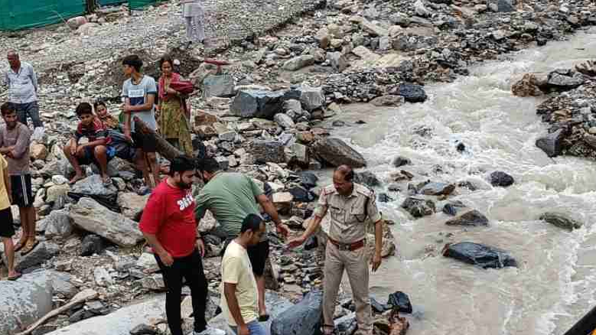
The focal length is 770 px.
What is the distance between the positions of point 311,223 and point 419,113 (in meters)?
6.95

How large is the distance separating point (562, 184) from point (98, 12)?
1401cm

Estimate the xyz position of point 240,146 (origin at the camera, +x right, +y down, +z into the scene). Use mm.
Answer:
(-789, -289, 10475)

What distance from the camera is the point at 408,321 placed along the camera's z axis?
7035 millimetres

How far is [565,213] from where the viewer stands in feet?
30.0

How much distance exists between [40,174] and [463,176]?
214 inches

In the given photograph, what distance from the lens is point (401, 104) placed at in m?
12.9

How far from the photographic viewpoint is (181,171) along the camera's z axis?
16.4 ft

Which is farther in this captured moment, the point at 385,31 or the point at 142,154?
the point at 385,31

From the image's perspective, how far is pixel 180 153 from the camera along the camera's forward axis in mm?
8423

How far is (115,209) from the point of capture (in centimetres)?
811

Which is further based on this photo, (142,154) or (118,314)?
(142,154)

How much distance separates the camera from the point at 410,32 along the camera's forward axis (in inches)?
614

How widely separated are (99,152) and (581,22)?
36.6ft

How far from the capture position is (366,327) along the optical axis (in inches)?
244

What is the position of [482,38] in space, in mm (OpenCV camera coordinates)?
(3562, -2502, 15054)

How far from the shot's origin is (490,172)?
410 inches

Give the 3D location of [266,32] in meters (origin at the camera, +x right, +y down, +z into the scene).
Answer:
(-0.67, -2.85, 16.11)

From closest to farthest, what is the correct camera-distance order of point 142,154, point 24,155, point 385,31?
point 24,155 < point 142,154 < point 385,31

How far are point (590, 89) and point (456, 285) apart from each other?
19.7 feet

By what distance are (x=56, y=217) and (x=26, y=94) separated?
2671 millimetres

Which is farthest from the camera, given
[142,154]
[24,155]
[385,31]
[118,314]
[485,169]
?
[385,31]
